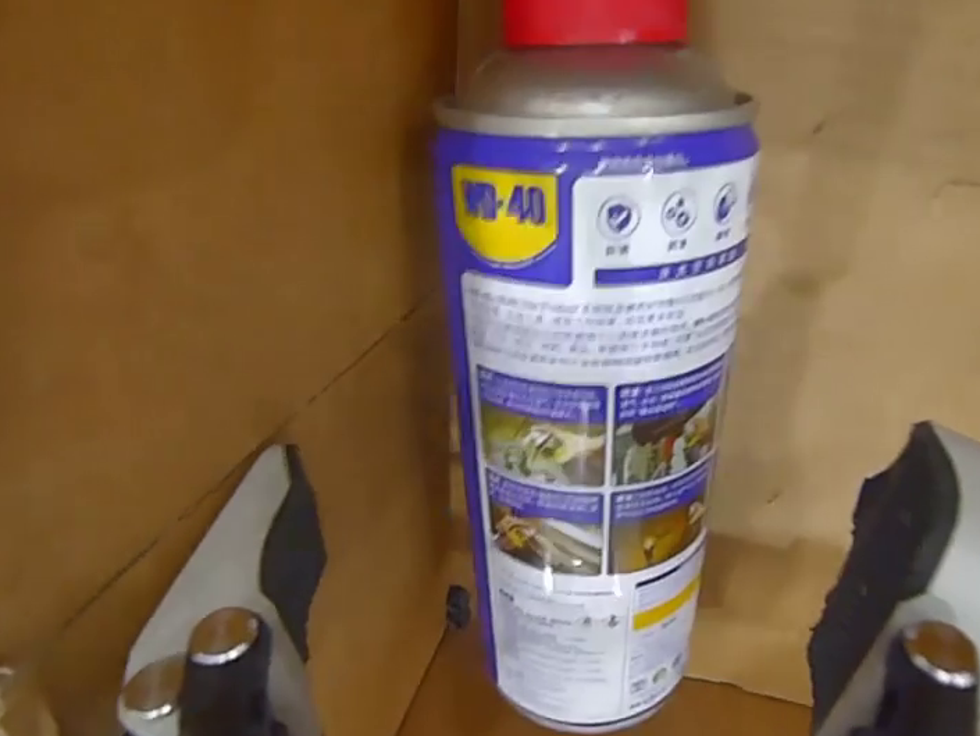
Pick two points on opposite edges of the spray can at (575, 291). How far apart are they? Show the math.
Physical size ≈ 6.1 cm
Edge pixels: (446, 291), (737, 291)
Apparent size = 737 − 446 = 291 px
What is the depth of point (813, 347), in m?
0.174
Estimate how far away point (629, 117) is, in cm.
11.3
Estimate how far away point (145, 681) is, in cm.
8.0
